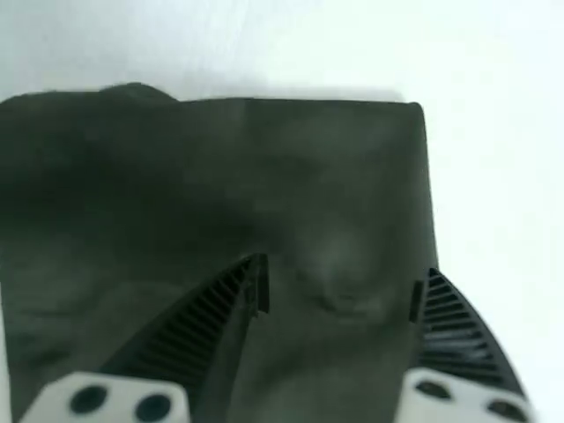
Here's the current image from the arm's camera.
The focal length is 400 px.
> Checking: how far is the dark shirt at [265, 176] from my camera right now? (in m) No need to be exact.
~0.15 m
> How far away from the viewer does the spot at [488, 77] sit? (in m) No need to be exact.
~0.16 m
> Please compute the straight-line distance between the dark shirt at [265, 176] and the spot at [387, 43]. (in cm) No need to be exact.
~7 cm
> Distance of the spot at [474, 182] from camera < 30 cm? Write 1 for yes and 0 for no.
1
